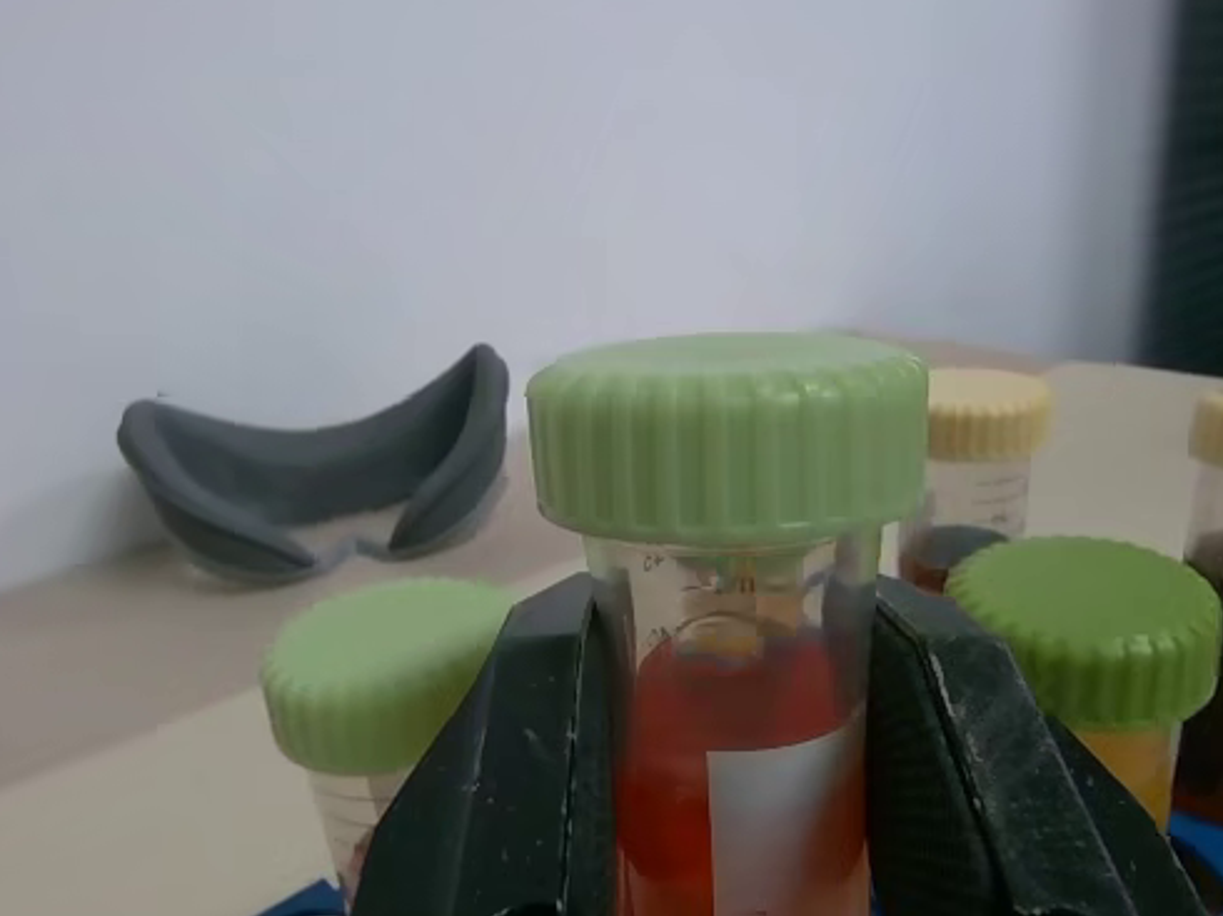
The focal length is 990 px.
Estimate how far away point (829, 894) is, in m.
0.085
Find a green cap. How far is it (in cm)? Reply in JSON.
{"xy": [705, 440], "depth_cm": 6.9}
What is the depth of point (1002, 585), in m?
0.134
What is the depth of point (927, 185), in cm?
81.1
